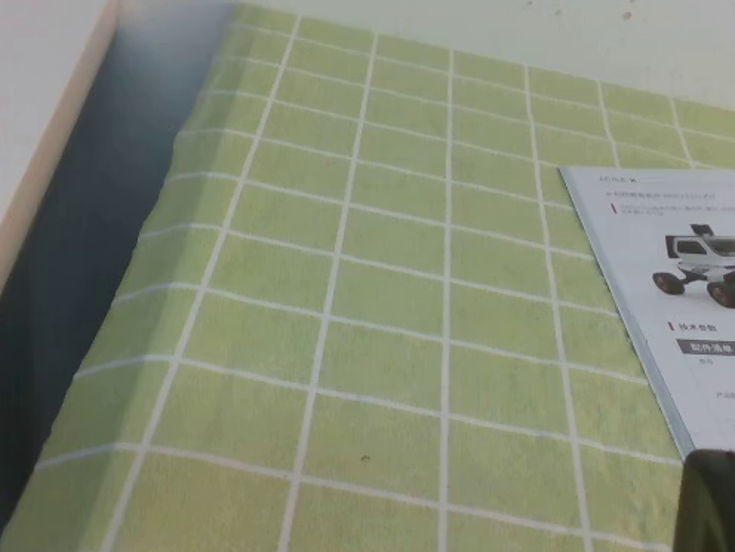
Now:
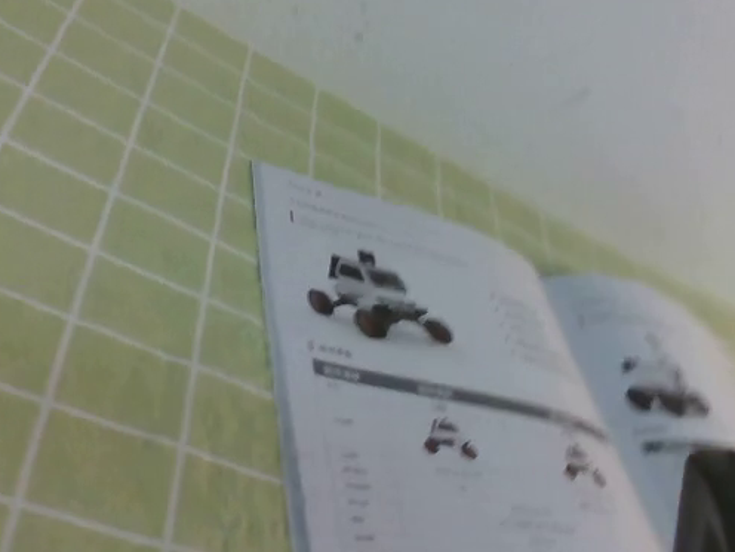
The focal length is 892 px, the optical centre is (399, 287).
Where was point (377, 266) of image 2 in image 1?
[715, 236]
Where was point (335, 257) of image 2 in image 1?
[670, 237]
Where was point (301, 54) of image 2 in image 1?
[578, 57]
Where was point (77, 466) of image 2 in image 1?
[487, 470]
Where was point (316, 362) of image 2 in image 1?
[681, 342]
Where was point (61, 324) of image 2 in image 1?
[438, 346]
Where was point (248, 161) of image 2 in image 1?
[555, 168]
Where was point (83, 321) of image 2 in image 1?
[455, 340]
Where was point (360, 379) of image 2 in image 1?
[733, 350]
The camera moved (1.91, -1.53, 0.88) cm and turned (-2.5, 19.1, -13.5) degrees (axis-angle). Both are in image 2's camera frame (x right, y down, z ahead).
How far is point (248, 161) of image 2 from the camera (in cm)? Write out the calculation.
Match in image 1: (555, 168)
Lens distortion: small
Without the rotation = (555, 168) rotated by (2.5, -19.1, 13.5) degrees = (286, 134)
Shift in x = 286 - 248 = 38 px
Pixels from centre = 286 - 399 = -113 px
Depth = (focal length * move right - pixels from centre * move ahead) / shift = (892 * 1.91 - (-113) * 0.88) / 38 = (1703.72 - (-99.44)) / 38 = 1803.16 / 38 = 47.5 cm
